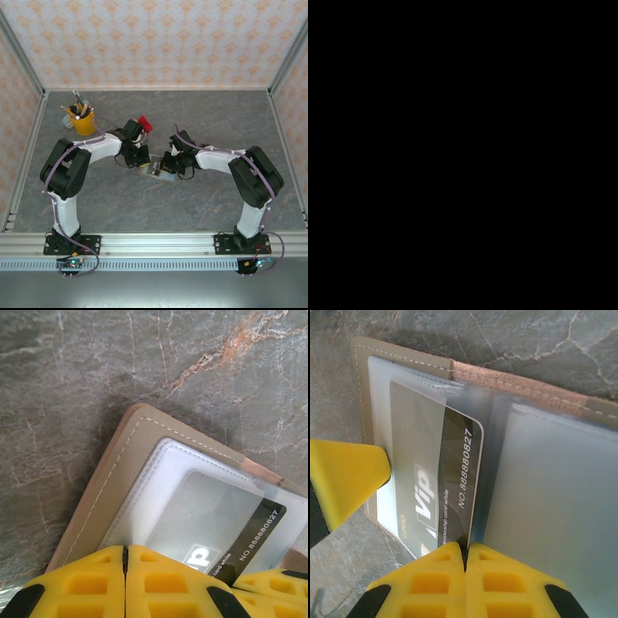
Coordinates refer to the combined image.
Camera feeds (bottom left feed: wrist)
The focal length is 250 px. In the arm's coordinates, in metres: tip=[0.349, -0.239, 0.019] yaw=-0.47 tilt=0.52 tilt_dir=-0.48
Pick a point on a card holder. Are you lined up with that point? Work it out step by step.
Card holder: at (112, 476)
Where the gripper would land: (114, 545)
Offset right in the image ≈ -0.003 m
Offset up in the image ≈ 0.034 m
Image right, in the arm's axes = (cos(yaw), sin(yaw)) = (cos(-0.47), sin(-0.47)) = (0.892, -0.453)
Image up, in the arm's axes = (-sin(yaw), cos(yaw)) = (0.453, 0.892)
Move = offset right × image right + offset up × image up = -0.003 × (0.892, -0.453) + 0.034 × (0.453, 0.892) = (0.013, 0.032) m
Target = tip + move = (0.349, -0.239) + (0.013, 0.032) = (0.362, -0.207) m
Distance to move = √(0.013² + 0.032²) = 0.035 m
Lined up (within 0.02 m)? 0.035 ≥ 0.02, so no
